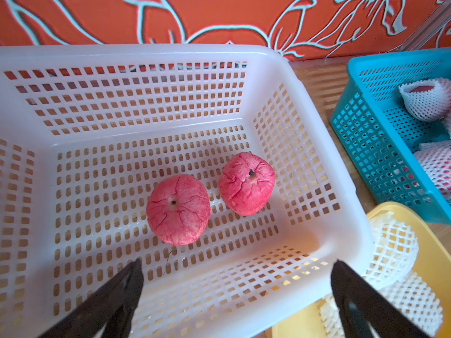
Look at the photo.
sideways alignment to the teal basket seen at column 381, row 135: right: 20.7 cm
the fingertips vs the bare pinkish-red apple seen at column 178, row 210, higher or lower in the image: lower
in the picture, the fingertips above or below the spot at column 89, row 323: above
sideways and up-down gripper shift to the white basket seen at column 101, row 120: left: 17.3 cm and up: 2.5 cm
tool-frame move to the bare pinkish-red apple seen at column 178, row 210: left: 5.7 cm, down: 3.4 cm and forward: 8.3 cm
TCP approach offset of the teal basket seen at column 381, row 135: 19.7 cm
